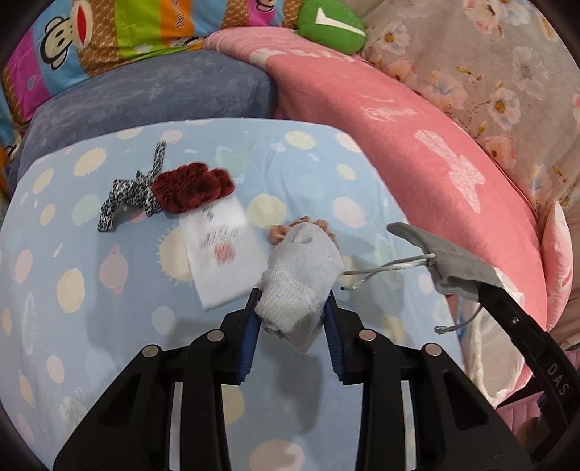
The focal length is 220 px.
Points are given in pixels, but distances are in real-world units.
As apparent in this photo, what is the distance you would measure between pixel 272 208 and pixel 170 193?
11.3 centimetres

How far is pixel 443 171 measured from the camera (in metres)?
0.347

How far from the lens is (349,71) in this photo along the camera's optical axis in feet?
1.829

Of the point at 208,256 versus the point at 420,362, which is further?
the point at 208,256

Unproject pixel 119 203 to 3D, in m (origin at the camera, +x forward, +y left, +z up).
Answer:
(0.191, 0.188, 0.035)

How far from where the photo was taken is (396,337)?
0.673 feet

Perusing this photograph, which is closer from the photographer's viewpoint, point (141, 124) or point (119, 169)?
point (119, 169)

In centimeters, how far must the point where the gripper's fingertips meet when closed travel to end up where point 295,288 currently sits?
3.3

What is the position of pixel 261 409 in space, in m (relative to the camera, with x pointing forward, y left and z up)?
(0.143, 0.024, -0.145)

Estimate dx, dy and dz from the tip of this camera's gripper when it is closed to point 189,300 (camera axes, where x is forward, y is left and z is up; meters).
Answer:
(0.045, 0.088, -0.022)

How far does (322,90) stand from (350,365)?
0.525 meters

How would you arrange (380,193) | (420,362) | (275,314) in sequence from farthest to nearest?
(380,193) > (275,314) > (420,362)

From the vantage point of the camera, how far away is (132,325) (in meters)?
0.147

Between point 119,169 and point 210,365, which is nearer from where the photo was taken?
point 210,365

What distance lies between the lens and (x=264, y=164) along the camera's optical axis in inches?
11.17

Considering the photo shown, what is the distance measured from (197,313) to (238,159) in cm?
19.7

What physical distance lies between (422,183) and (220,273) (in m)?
0.376

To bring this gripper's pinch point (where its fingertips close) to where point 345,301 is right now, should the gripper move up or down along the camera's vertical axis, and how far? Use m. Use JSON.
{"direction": "down", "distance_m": 0.032}

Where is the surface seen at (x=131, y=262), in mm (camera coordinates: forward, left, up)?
(174, 153, -26)

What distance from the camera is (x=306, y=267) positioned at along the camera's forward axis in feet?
0.350

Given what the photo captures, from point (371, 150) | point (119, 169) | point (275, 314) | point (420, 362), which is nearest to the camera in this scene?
point (420, 362)

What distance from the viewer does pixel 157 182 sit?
0.194 m

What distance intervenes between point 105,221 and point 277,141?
0.857 ft

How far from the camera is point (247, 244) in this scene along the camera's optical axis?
0.217 metres

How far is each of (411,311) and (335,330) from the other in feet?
0.648

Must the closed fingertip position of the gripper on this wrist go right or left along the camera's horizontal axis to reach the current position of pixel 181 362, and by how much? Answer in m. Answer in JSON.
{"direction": "left", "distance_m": 0.041}

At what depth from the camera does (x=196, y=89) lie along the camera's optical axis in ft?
1.353
